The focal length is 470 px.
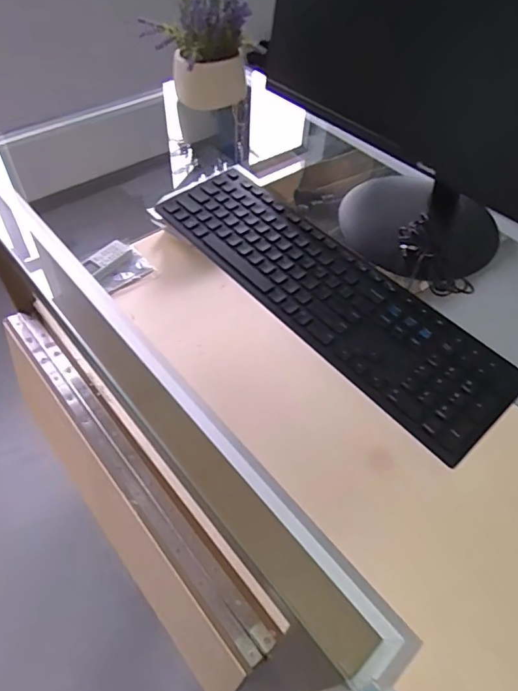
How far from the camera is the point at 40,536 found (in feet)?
4.856

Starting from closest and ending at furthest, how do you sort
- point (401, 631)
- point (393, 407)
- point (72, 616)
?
1. point (401, 631)
2. point (393, 407)
3. point (72, 616)

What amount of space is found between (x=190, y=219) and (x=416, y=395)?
336 mm

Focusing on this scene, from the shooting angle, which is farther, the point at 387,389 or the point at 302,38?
the point at 302,38

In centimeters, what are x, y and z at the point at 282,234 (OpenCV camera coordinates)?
(2.8, -13.1, 55.4)

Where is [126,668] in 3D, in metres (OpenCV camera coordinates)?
(-0.343, 0.838, 1.288)

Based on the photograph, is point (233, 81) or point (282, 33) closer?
point (282, 33)

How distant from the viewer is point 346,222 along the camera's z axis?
0.645 m

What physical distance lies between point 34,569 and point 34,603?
3.55 inches

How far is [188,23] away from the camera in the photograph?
71.1cm

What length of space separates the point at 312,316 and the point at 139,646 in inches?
48.51

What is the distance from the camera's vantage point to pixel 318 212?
6.060ft

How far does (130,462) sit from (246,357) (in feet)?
0.818

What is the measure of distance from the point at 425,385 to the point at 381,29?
0.724 metres

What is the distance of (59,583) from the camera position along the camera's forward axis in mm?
1428

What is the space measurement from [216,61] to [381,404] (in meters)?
0.644

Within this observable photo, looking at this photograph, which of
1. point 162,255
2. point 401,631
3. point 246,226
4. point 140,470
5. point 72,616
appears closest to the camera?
point 401,631

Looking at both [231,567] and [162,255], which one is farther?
[162,255]

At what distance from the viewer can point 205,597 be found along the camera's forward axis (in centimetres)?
61.7

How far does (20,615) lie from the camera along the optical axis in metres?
1.421

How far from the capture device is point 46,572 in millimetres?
1445

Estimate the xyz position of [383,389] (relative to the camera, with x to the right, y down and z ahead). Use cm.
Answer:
(11.3, 4.0, 43.0)

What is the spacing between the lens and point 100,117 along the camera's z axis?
31.52 inches
